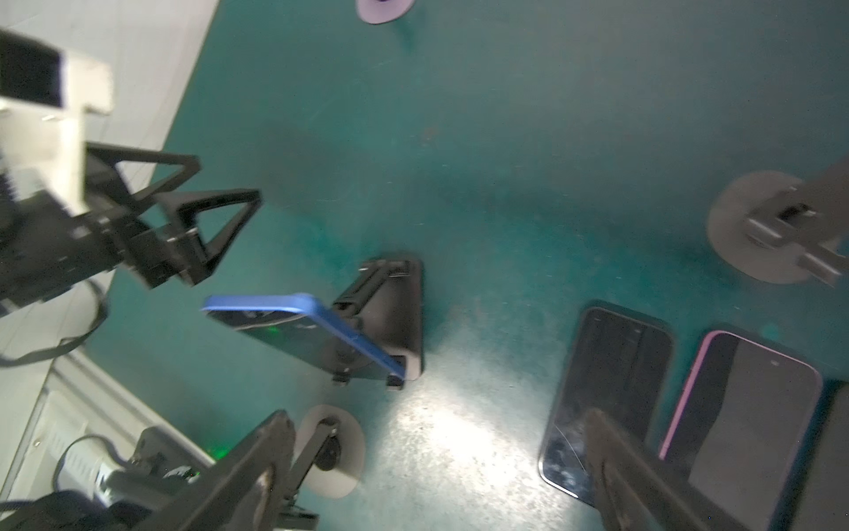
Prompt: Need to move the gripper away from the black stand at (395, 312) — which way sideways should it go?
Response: right

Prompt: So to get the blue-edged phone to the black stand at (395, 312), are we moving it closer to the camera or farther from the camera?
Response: farther

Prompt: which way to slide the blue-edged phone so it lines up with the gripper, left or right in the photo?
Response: right

